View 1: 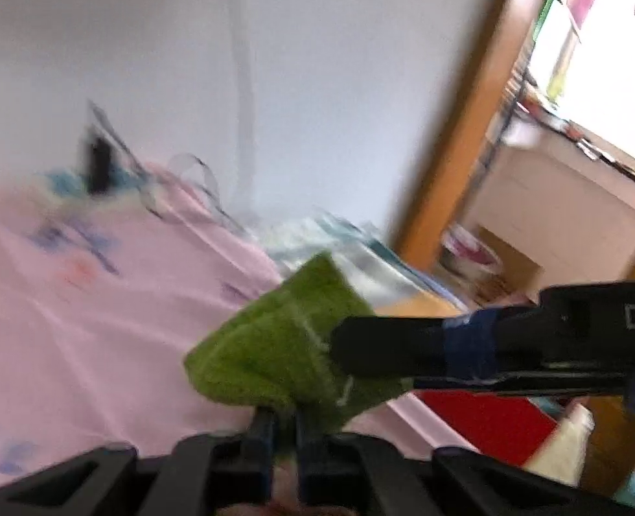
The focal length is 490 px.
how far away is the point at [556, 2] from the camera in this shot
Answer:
142.6 cm
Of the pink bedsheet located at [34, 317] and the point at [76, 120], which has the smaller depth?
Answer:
The pink bedsheet located at [34, 317]
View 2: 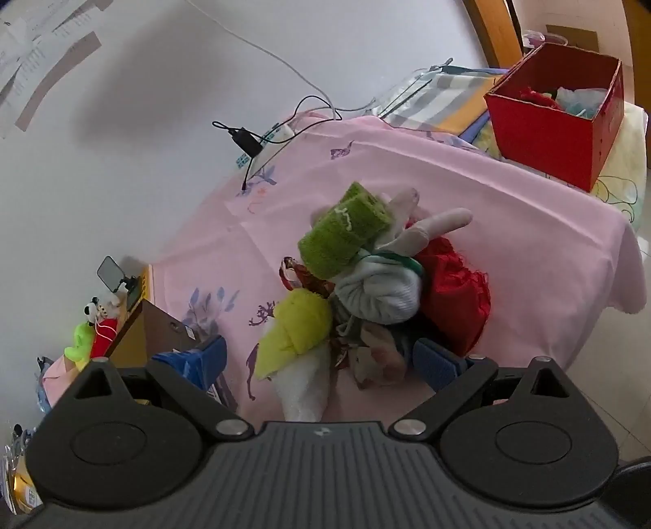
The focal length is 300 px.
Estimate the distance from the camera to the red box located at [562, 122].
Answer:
27.9 cm
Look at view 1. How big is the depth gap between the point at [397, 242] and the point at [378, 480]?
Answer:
150.1 cm
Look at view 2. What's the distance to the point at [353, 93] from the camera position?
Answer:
80.1 cm
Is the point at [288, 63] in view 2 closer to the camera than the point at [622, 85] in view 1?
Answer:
Yes
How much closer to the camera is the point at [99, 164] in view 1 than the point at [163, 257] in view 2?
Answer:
18.4 cm
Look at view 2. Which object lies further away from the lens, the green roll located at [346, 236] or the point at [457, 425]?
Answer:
The green roll located at [346, 236]
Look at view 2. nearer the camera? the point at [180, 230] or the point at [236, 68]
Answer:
The point at [236, 68]
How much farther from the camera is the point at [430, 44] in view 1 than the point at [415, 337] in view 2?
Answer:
90.4 cm
